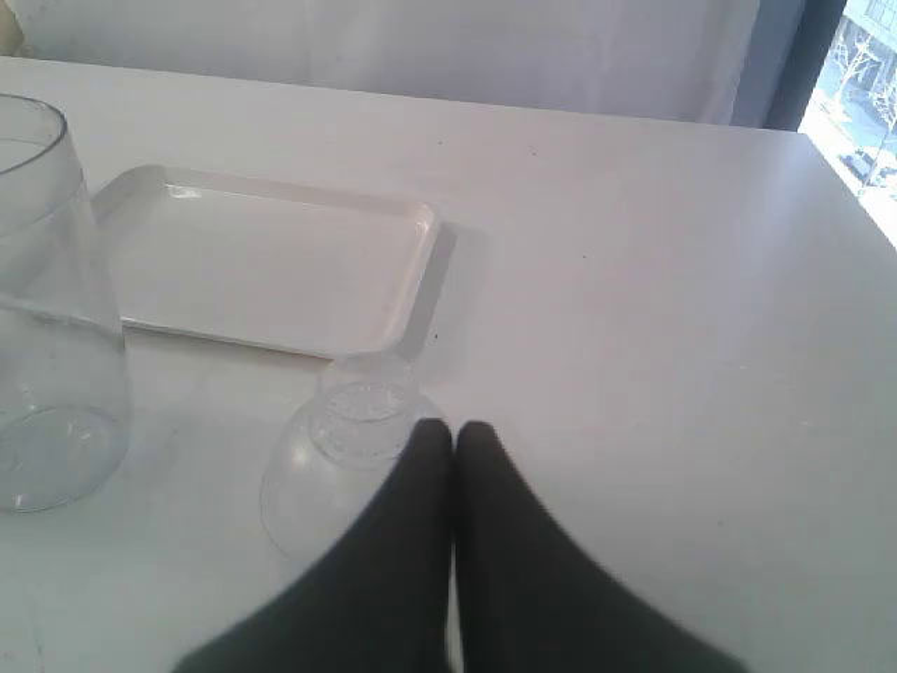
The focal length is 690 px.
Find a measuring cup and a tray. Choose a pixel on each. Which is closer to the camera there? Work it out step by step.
Measuring cup: at (42, 323), depth ≈ 26.2 cm
Tray: at (268, 258), depth ≈ 46.3 cm
Depths: 26.2 < 46.3
Answer: measuring cup
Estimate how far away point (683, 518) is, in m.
0.316
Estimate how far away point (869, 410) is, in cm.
38.0
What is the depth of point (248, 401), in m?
0.359
